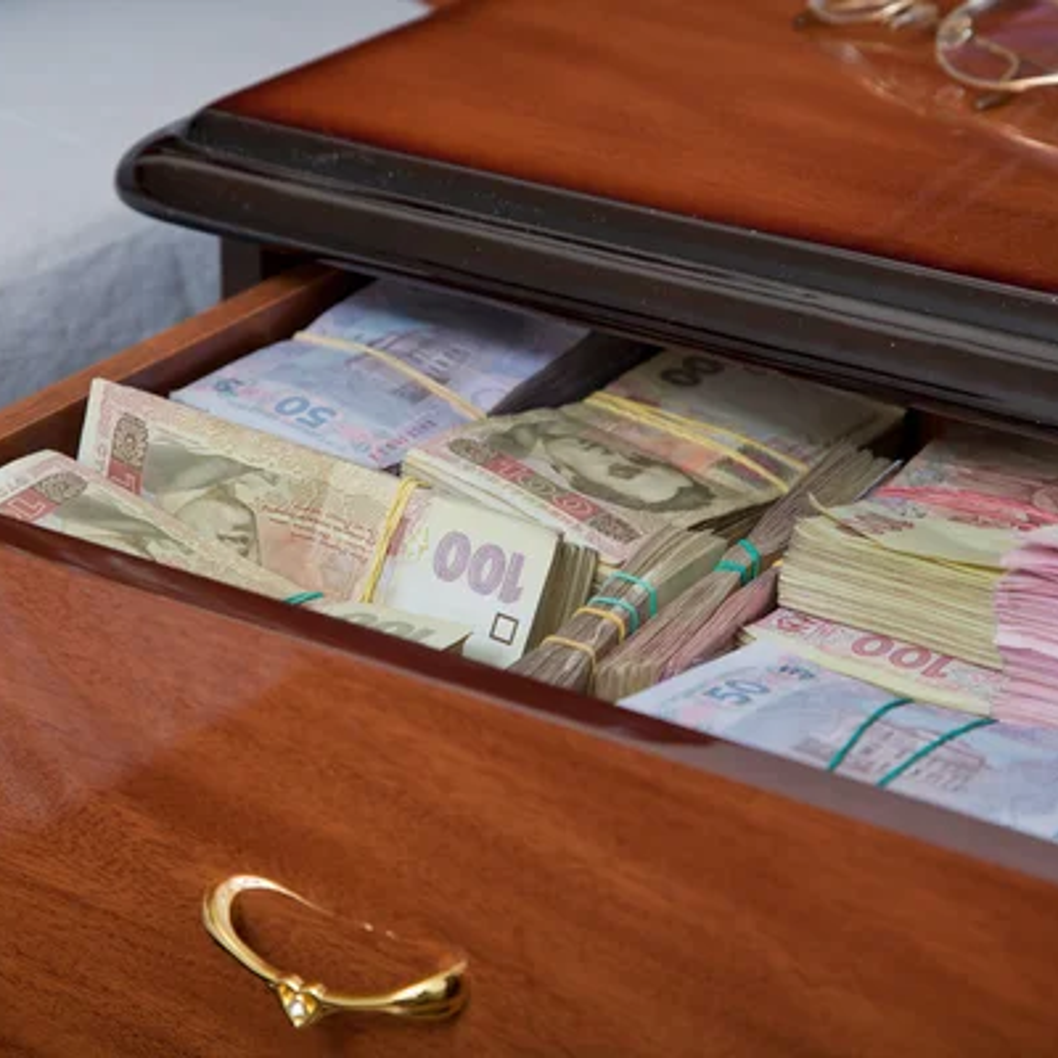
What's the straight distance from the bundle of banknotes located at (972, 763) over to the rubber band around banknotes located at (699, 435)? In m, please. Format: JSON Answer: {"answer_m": 0.187}
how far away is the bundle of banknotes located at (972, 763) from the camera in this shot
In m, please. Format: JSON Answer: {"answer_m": 0.673}
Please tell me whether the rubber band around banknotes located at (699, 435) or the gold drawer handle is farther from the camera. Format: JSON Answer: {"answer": "rubber band around banknotes"}
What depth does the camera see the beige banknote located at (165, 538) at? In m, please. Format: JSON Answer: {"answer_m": 0.760}
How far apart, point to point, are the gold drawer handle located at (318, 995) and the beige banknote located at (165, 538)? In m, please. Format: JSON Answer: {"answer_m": 0.130}
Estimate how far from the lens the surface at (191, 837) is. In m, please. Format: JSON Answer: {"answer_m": 0.686}
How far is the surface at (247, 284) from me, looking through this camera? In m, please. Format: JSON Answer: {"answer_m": 0.906}
